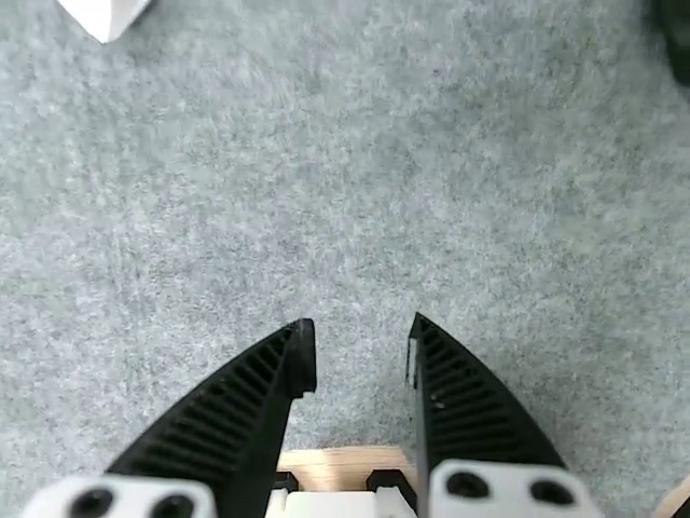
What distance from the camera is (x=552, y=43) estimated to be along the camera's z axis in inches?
7.61

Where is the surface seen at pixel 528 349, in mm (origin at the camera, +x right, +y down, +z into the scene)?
(89, 43, 224)

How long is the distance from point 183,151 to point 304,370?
0.12m

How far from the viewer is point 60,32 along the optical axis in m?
0.20

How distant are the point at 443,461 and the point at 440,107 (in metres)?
0.15

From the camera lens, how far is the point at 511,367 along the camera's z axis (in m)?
0.23

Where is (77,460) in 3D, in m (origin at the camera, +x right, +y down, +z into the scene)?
(-0.127, 0.102, 0.246)

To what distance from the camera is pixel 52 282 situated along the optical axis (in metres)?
0.22

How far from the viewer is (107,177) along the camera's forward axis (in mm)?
209

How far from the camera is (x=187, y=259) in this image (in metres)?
0.22

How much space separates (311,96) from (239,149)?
3.7cm

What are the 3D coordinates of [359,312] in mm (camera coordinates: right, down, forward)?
(12, 26, 222)

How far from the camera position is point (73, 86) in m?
0.20

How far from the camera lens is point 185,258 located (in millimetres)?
217

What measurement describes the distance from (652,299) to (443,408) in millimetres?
174

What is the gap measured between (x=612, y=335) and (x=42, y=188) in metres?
0.26

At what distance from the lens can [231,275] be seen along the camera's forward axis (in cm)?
21.8

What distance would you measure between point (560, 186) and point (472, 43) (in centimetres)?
6.9
